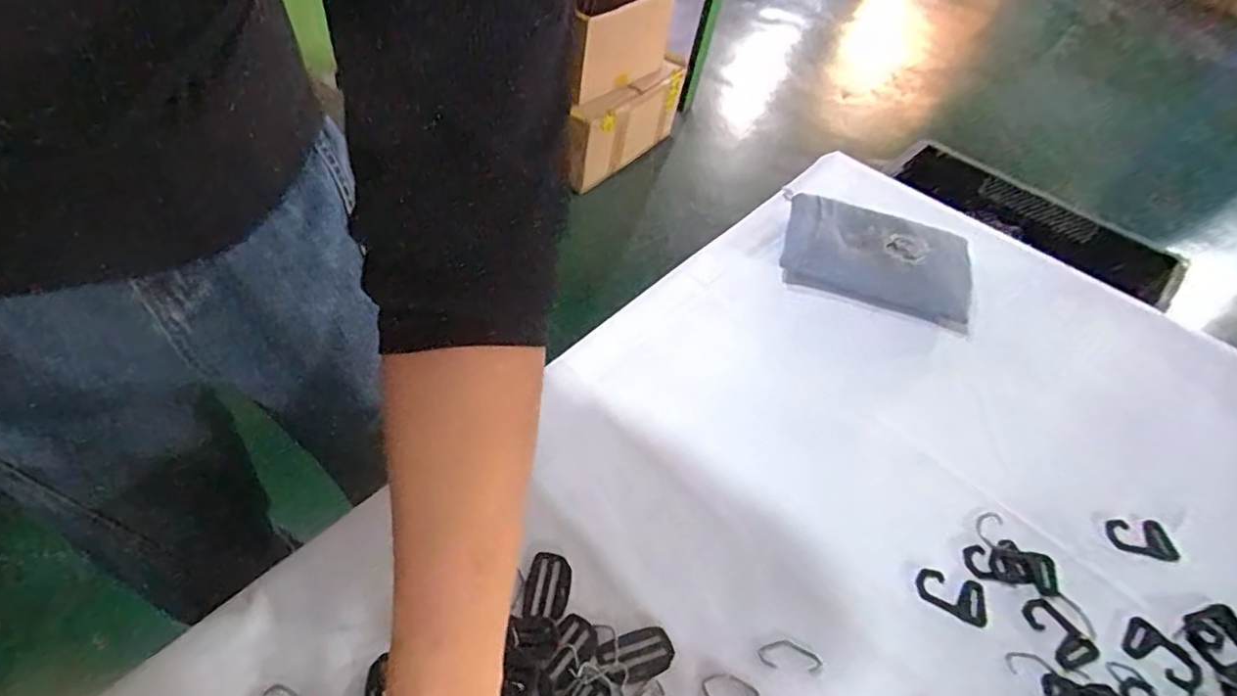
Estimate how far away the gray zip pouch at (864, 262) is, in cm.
58.6
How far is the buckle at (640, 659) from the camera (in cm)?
38.1
